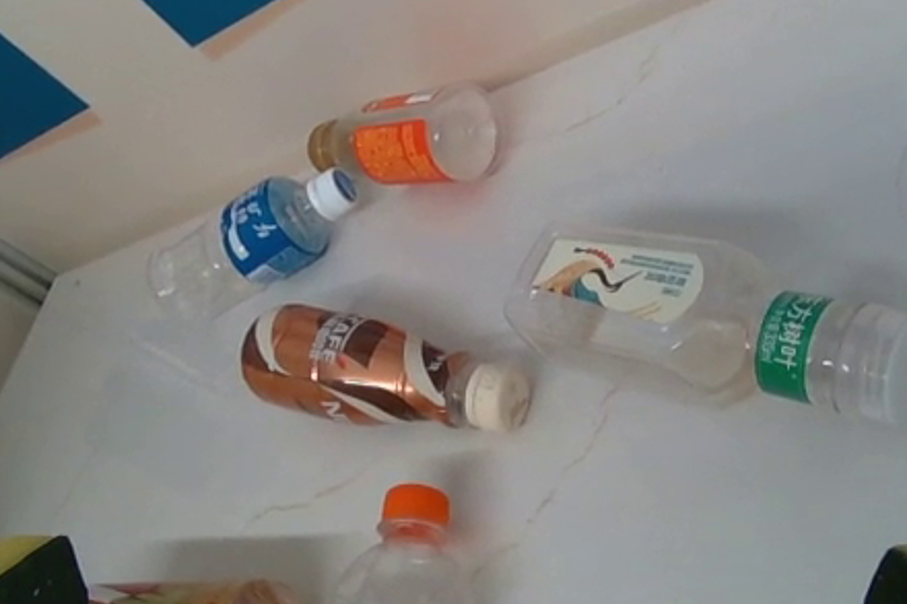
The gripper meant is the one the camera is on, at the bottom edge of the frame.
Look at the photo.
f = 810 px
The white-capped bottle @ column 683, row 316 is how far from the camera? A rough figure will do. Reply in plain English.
Around 0.31 metres.
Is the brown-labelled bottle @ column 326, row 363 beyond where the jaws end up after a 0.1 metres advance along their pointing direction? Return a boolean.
true
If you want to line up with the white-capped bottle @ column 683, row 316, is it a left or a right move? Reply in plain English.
Right, that's it.
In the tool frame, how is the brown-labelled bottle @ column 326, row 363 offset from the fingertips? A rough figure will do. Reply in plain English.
In the end effector's frame, the offset from the fingertips to the brown-labelled bottle @ column 326, row 363 is 0.07 metres left, 0.15 metres down and 0.28 metres forward.
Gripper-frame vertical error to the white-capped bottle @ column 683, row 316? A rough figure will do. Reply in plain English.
In the gripper's own frame, the vertical correction needed to align with the white-capped bottle @ column 683, row 316 is 0.07 metres down.
